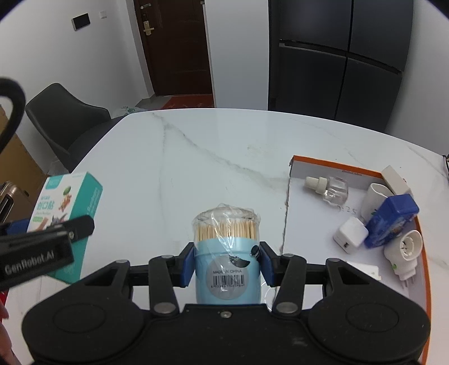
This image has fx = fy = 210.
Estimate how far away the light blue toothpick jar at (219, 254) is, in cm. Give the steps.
True size ≈ 3.3 cm
Edges: (195, 255), (252, 254)
Apparent size = √((252 − 195)² + (255 − 254)²) = 57 px
Distance = focal length × true size ÷ apparent size = 210 × 3.3 ÷ 57 = 12.2 cm
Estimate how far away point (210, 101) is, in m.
2.032
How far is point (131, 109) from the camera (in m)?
1.716
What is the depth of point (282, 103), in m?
1.211
